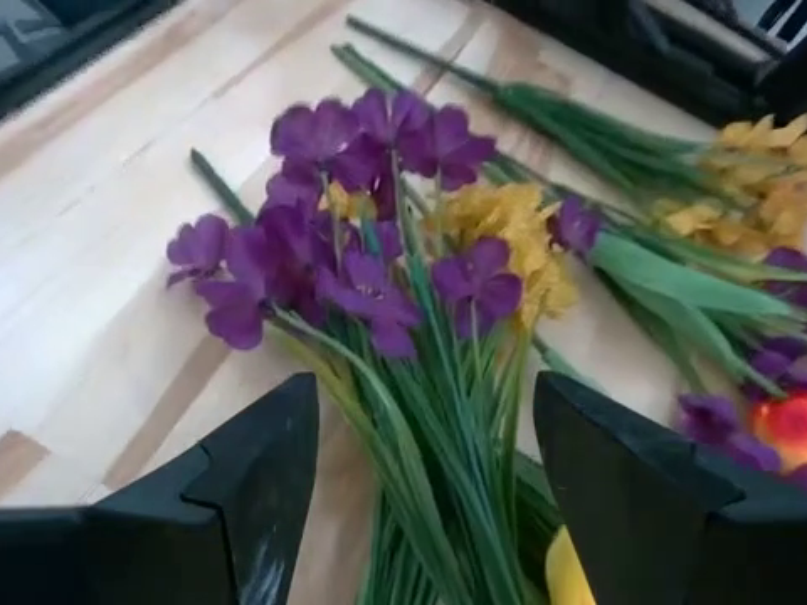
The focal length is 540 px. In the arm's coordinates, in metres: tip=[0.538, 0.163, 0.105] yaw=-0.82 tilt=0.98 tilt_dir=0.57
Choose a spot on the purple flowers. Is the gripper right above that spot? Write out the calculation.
Purple flowers: pixel (335, 252)
Spot straight below the gripper: (334, 513)
Offset right in the image ≈ -0.014 m
Offset up in the image ≈ 0.069 m
Image right, in the arm's axes = (cos(yaw), sin(yaw)) = (cos(-0.82), sin(-0.82)) = (0.682, -0.731)
Image up, in the arm's axes = (-sin(yaw), cos(yaw)) = (0.731, 0.682)
Move = offset right * image right + offset up * image up = -0.014 * (0.682, -0.731) + 0.069 * (0.731, 0.682) = (0.041, 0.057) m
Goal = tip + move = (0.538, 0.163) + (0.041, 0.057) = (0.579, 0.220) m
Distance to move = sqrt(0.041^2 + 0.057^2) = 0.070 m
Lined up (within 0.02 m)? 0.070 >= 0.02, so no
